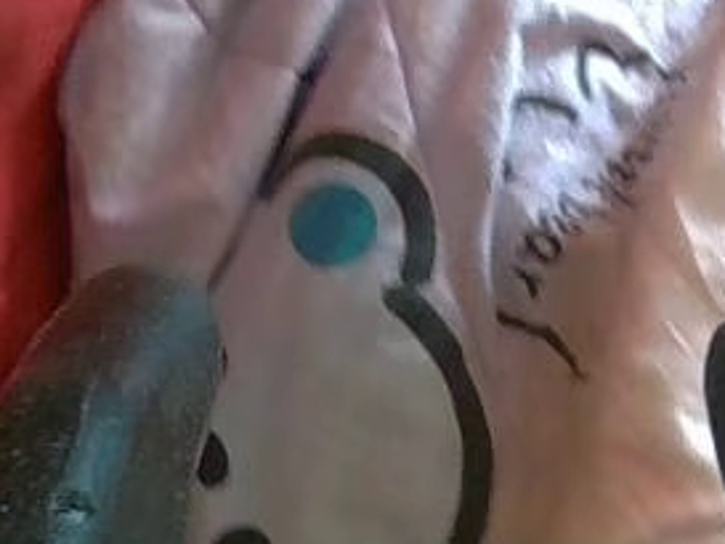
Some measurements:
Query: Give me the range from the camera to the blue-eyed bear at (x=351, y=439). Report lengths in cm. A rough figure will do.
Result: 33 cm
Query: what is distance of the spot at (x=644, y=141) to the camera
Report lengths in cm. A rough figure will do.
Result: 35 cm
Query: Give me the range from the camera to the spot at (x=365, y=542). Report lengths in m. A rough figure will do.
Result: 0.34 m
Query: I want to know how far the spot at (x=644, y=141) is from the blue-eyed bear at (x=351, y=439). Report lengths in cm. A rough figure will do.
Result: 14 cm
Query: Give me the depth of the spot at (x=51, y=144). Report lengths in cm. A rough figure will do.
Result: 33 cm
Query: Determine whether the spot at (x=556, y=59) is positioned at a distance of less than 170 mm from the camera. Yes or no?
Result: no
